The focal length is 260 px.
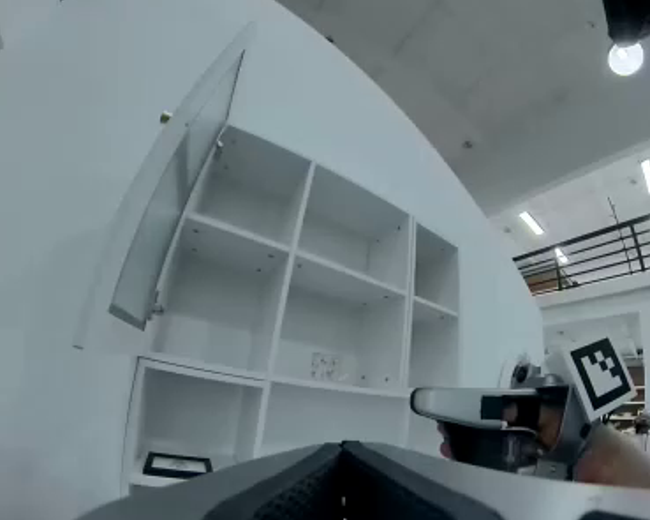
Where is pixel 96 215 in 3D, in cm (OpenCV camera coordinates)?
(-68.7, -15.6, 67.3)

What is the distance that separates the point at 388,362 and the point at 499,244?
1.595 metres

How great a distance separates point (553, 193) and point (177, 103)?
625.8 cm

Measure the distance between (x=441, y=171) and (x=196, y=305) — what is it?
5.407 ft

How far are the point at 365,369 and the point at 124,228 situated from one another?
0.816 metres

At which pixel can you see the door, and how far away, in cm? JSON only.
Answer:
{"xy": [182, 196], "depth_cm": 49.5}

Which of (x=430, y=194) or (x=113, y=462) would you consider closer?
(x=113, y=462)

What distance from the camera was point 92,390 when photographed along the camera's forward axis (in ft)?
1.267

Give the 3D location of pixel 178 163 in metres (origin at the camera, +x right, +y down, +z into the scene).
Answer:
(-0.232, -0.161, 0.397)

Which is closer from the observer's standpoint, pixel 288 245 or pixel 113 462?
pixel 113 462

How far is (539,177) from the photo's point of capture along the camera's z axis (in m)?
4.323

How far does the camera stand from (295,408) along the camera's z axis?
76.4cm

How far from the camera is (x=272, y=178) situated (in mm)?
898

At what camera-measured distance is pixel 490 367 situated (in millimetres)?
1323

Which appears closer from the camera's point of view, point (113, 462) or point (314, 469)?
point (314, 469)

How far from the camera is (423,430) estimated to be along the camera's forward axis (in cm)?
92.9

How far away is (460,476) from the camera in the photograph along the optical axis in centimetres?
6.1

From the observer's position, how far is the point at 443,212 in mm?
1511
